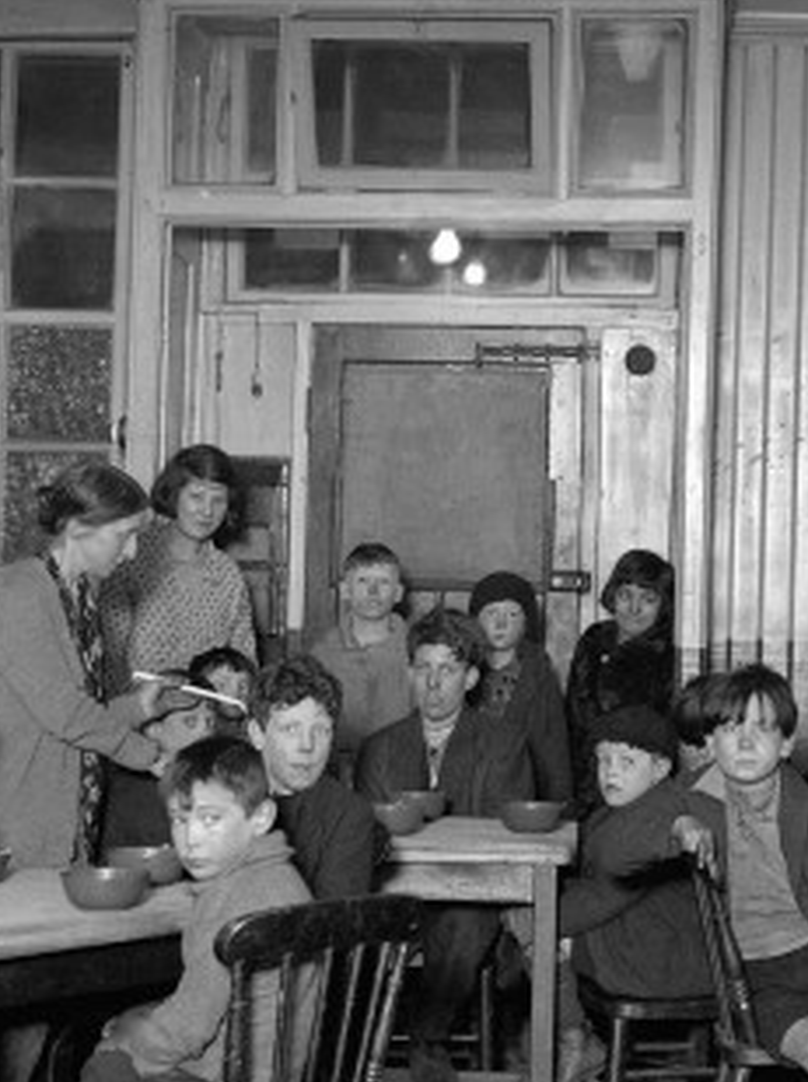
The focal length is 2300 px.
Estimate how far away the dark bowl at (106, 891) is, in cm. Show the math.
Edges: (63, 887), (151, 887)
Physical size ≈ 15.9 cm
Size in the image = 151 - 63 = 88 px
Depth = focal length * physical size / size in the image = 2300 * 15.9 / 88 = 415.6 cm
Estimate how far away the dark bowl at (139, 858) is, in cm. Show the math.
Edges: (105, 862), (178, 859)
Physical size ≈ 14.3 cm
Size in the image = sqrt((178 - 105)^2 + (862 - 859)^2) = 73 px
Depth = focal length * physical size / size in the image = 2300 * 14.3 / 73 = 450.5 cm
